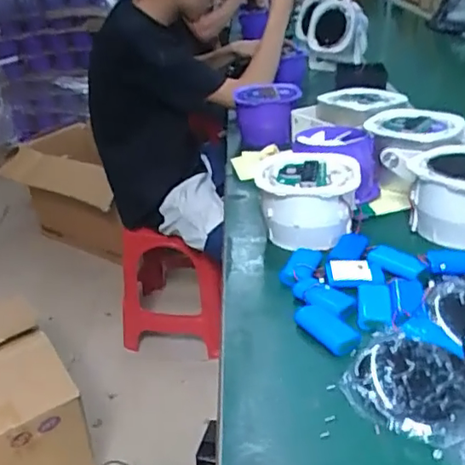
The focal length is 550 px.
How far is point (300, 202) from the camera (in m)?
0.735
